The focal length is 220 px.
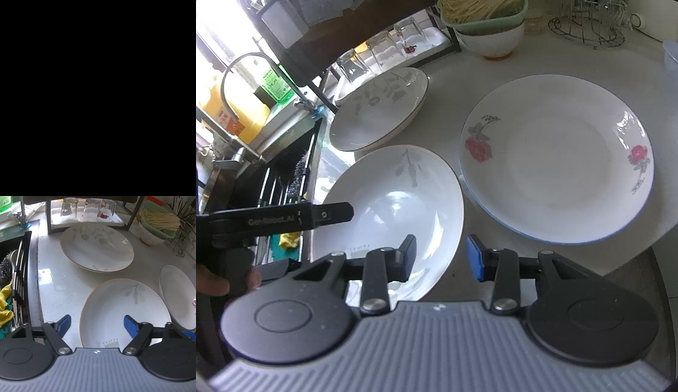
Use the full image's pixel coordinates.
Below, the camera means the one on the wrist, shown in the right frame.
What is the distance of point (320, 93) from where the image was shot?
0.38m

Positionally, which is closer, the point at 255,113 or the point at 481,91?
the point at 481,91

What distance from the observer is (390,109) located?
0.35m

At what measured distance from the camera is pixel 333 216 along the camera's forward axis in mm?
171

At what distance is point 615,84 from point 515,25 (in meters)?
0.17

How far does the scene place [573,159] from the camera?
0.653 feet

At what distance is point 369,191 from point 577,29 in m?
0.50

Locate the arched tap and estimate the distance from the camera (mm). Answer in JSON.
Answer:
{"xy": [274, 65], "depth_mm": 349}

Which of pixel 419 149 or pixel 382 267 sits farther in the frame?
pixel 419 149

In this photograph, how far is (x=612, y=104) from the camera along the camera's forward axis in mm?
176

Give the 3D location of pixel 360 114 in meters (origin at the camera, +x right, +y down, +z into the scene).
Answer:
(-0.146, -0.130, 0.377)

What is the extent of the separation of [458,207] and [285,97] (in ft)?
2.19

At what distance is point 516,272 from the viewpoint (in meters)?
0.07

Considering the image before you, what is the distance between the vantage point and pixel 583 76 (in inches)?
9.80

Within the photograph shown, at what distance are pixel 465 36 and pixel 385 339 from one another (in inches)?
13.87

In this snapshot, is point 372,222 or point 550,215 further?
point 372,222

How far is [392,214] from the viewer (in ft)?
0.81

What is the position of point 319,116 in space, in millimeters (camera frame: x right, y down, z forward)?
(-297, -169, 471)
